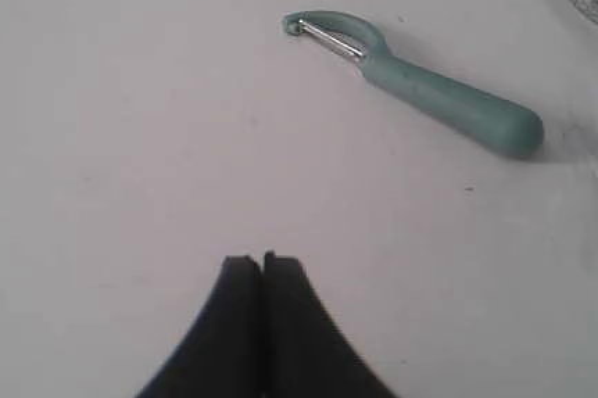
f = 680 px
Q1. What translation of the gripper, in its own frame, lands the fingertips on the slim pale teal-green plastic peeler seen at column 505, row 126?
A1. Right 10.9 cm, down 3.4 cm, forward 17.8 cm.

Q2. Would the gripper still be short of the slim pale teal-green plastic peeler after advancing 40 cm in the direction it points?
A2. No.

